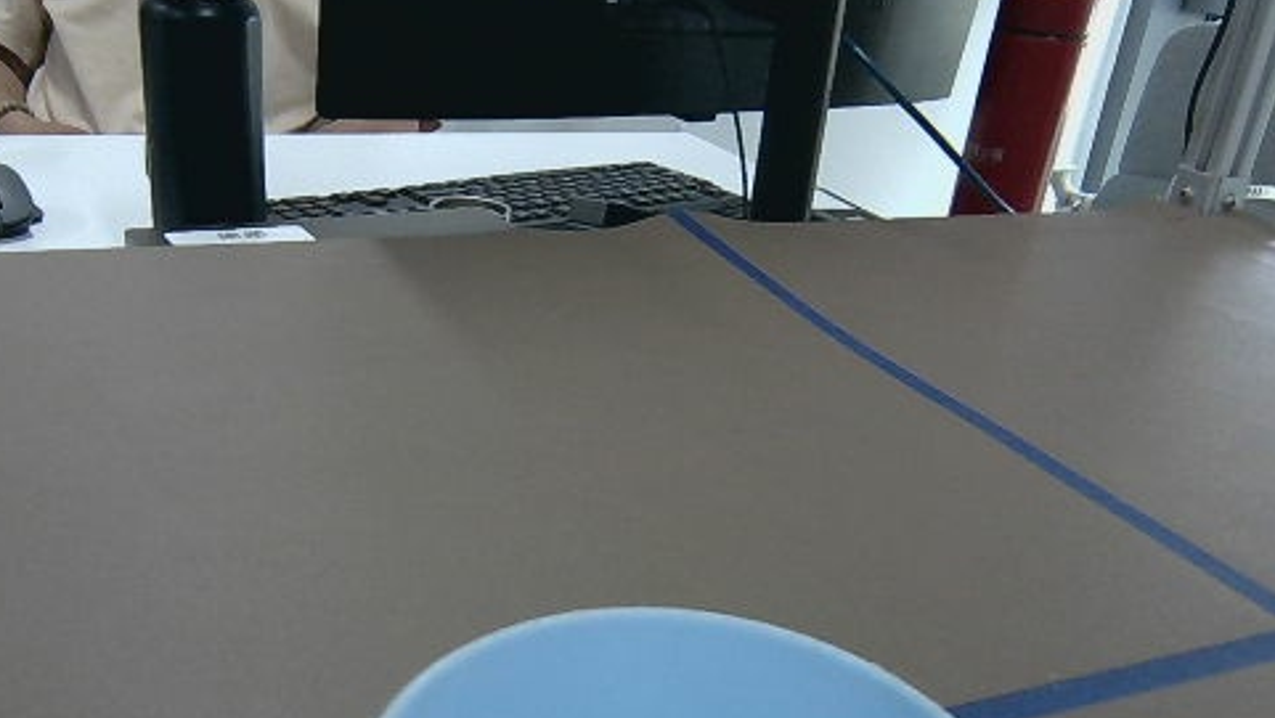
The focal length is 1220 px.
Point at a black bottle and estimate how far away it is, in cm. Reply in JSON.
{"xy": [200, 25], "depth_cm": 69.2}
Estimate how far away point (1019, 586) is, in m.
0.357
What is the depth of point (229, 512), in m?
0.354
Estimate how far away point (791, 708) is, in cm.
17.0
